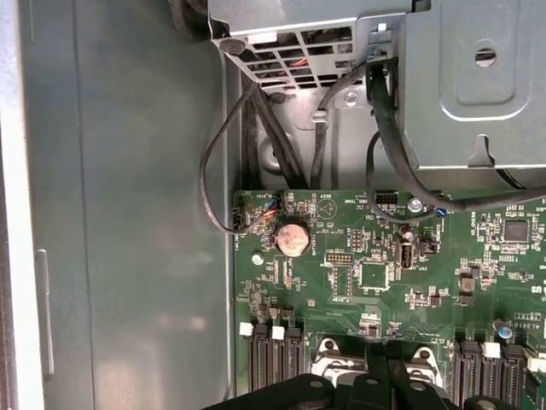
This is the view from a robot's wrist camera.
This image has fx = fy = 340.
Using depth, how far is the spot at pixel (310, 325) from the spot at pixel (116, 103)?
16.2 centimetres
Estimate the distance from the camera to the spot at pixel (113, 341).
11.7 centimetres
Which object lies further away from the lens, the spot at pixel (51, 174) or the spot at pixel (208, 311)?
the spot at pixel (208, 311)
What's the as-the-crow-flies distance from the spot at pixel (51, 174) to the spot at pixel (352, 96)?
16.3 centimetres
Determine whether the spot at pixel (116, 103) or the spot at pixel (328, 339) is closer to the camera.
the spot at pixel (116, 103)
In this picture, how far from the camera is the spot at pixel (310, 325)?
21.0 centimetres
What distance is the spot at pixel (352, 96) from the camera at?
20.0 centimetres
